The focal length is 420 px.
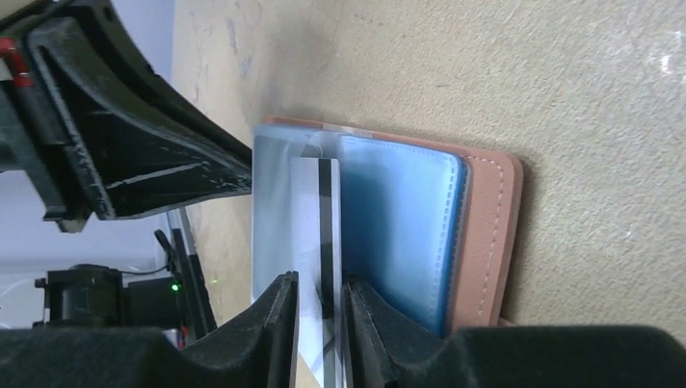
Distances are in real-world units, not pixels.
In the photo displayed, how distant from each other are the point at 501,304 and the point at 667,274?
0.126 feet

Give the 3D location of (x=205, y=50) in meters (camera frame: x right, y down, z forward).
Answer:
(-0.128, -0.134, 0.382)

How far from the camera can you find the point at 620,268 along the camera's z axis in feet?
0.266

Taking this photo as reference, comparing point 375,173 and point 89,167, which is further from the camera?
point 89,167

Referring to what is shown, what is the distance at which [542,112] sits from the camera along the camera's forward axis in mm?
93

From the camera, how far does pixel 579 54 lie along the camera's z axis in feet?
0.279

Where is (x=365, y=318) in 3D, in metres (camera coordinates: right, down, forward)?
(0.005, 0.029, 0.098)

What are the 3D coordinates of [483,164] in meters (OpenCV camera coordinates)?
(0.034, -0.007, 0.103)

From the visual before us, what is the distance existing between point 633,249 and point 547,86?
0.037m

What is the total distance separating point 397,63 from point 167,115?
5.21 inches

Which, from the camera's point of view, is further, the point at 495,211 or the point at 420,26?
the point at 420,26

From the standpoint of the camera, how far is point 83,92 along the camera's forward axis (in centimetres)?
17.9

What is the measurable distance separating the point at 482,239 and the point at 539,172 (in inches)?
0.82

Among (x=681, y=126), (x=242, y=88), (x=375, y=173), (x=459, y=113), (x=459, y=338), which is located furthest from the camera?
(x=242, y=88)

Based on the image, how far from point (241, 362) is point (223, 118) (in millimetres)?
300

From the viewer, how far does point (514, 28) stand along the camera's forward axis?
0.098 metres

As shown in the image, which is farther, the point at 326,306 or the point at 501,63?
the point at 326,306

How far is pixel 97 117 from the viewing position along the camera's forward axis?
190 mm

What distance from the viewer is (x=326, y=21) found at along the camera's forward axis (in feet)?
0.579

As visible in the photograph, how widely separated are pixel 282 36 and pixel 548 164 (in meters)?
0.166

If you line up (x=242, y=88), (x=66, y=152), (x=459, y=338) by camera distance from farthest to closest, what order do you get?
(x=242, y=88), (x=66, y=152), (x=459, y=338)

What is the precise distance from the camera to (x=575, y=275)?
89mm

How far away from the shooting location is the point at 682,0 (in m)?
0.070
